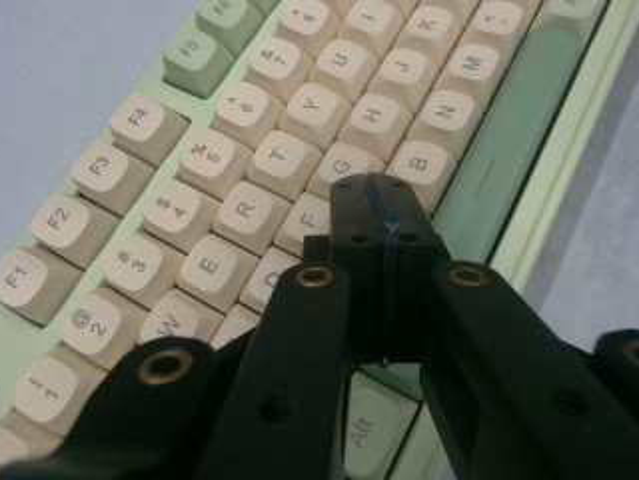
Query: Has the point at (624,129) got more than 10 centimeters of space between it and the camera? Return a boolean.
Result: true
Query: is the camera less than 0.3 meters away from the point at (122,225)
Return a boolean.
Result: true
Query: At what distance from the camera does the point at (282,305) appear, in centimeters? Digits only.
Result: 7.1
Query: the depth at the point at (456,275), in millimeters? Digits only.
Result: 77
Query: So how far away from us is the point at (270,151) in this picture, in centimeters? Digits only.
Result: 12.9
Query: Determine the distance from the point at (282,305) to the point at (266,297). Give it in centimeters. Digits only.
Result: 4.4
